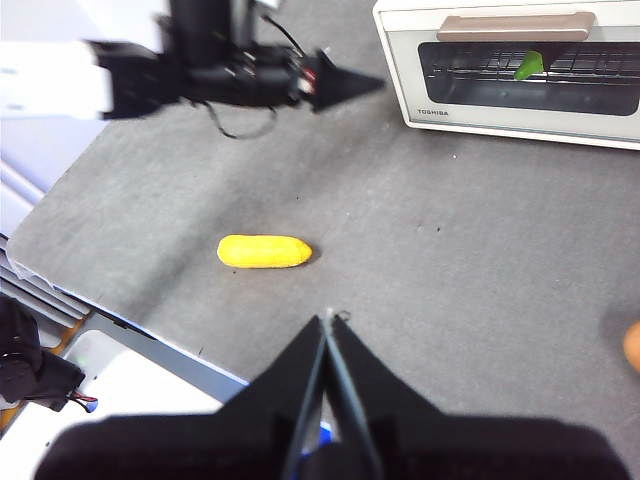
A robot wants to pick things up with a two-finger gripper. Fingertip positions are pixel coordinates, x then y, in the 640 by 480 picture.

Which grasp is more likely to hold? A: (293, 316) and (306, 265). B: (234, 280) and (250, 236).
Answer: B

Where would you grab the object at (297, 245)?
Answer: [[264, 285], [273, 230]]

